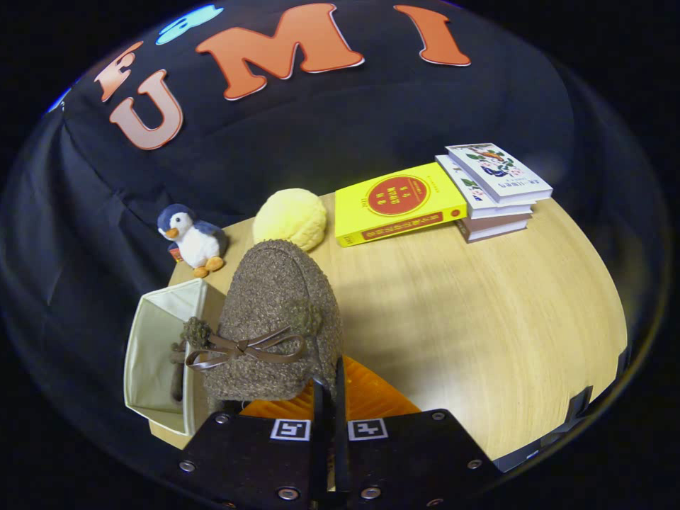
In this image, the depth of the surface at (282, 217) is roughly 43.1 centimetres.
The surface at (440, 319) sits 32.7 centimetres from the camera.
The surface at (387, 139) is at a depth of 54.1 centimetres.
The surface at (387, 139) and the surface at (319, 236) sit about 35.8 centimetres from each other.
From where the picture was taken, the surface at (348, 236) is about 45.6 centimetres away.
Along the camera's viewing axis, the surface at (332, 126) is 51.5 centimetres out.
